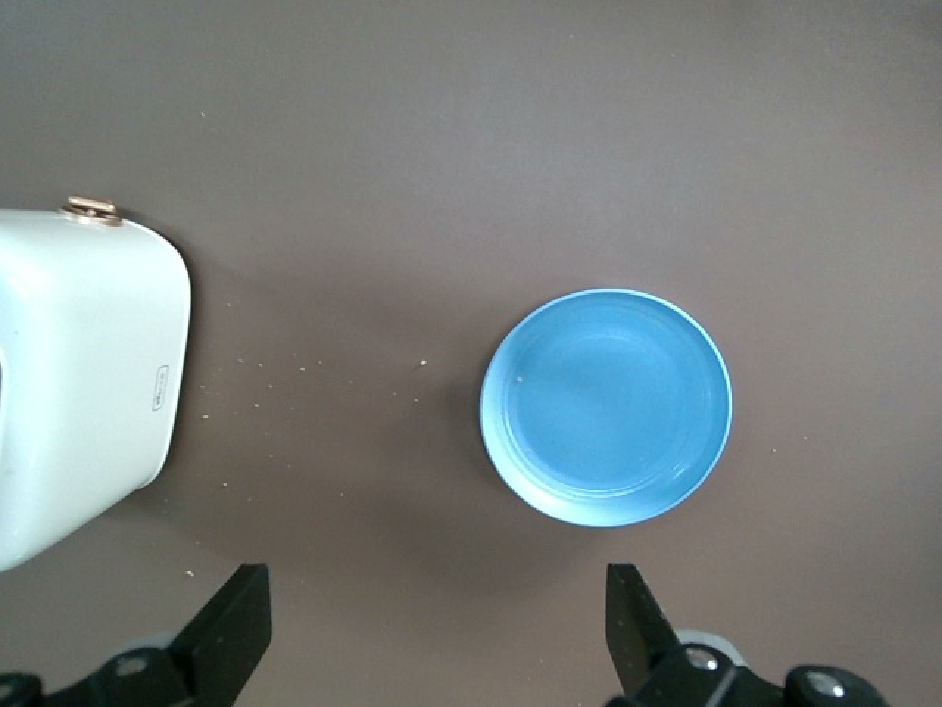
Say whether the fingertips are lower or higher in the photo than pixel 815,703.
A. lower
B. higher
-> B
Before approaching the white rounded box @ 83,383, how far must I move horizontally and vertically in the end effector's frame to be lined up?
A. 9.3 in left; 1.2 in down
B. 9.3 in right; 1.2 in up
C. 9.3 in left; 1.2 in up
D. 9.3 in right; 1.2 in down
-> C
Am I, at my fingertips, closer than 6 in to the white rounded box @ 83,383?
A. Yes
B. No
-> B
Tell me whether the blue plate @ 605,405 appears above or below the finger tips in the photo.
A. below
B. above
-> B
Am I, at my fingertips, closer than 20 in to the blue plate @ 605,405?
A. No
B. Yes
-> B
